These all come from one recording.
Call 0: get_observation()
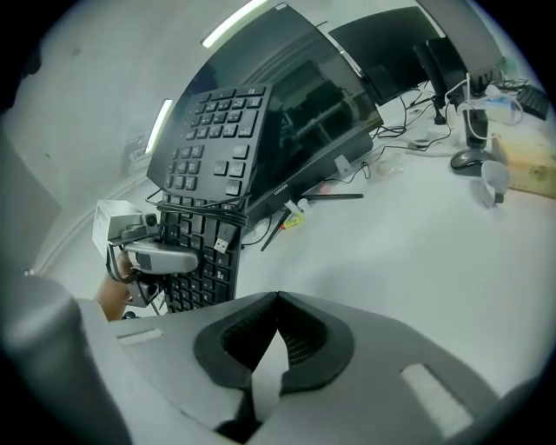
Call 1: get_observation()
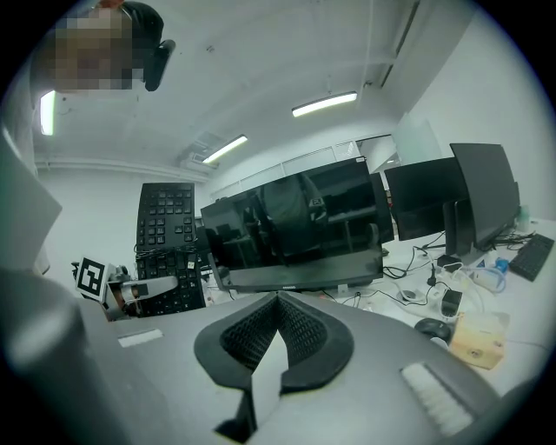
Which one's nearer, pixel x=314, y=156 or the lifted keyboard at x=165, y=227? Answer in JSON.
{"value": "lifted keyboard at x=165, y=227"}
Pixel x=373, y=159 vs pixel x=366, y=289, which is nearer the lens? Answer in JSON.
{"value": "pixel x=366, y=289"}
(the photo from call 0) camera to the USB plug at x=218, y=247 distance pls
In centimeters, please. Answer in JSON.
{"value_cm": 13.2}
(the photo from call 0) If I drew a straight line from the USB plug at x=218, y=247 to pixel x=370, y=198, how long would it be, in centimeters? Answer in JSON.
{"value_cm": 30.4}
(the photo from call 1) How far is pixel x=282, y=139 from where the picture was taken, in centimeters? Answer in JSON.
{"value_cm": 279.5}
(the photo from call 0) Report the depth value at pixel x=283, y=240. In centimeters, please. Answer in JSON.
{"value_cm": 38.6}
